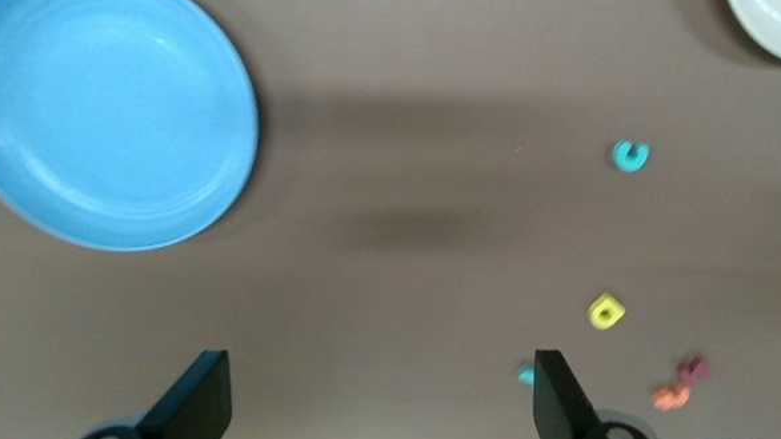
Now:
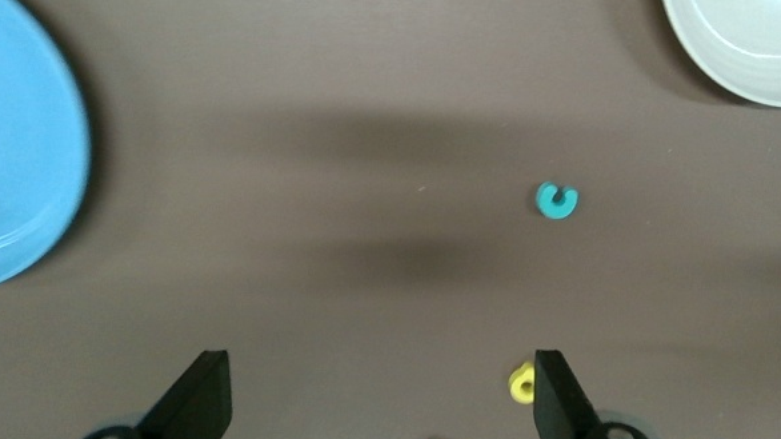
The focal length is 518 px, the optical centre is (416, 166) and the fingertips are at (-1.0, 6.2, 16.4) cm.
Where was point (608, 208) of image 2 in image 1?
[673, 160]
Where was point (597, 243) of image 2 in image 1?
[664, 190]
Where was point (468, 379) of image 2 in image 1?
[555, 310]
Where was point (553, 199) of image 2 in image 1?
[628, 154]
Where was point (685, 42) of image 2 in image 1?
[740, 16]
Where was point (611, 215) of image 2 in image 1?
[676, 166]
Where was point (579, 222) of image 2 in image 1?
[649, 172]
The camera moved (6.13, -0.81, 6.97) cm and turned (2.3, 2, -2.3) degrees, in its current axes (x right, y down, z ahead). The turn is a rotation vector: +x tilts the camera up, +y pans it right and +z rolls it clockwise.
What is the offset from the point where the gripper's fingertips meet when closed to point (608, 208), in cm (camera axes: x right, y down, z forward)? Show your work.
In image 1: (673, 160)
Lens distortion: small
With the camera's turn undone = (673, 160) rotated by (-2.3, -2, 2.3) degrees = (651, 191)
Disparity in x = 651 - 608 = 43 px
Pixels from centre = 651 - 416 = 235 px
Depth = (focal length · move right - pixels from centre · move ahead) / disparity = (518 · 6.13 - 235 · 6.97) / 43 = (3175.34 - 1637.95) / 43 = 1537.39 / 43 = 35.8 cm
Right of the camera ≈ 13.4 cm
Down from the camera ≈ 3.0 cm
From the fingertips = (right, down, depth) - fingertips = (13.4, 3.0, 35.8) - (-1.0, 6.2, 16.4) = (14.4, -3.2, 19.4) cm
Between the fingers? no
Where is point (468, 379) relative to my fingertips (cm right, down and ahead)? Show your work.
In image 1: (555, 310)
Lens distortion: small
With the camera's turn undone = (555, 310) rotated by (-2.3, -2, 2.3) degrees = (531, 336)
Disparity in x = 531 - 468 = 63 px
Pixels from centre = 531 - 416 = 115 px
Depth = (focal length · move right - pixels from centre · move ahead) / disparity = (518 · 6.13 - 115 · 6.97) / 63 = (3175.34 - 801.55) / 63 = 2373.79 / 63 = 37.7 cm
Right of the camera ≈ 3.8 cm
Down from the camera ≈ 15.7 cm
From the fingertips = (right, down, depth) - fingertips = (3.8, 15.7, 37.7) - (-1.0, 6.2, 16.4) = (4.8, 9.5, 21.3) cm
Between the fingers? no
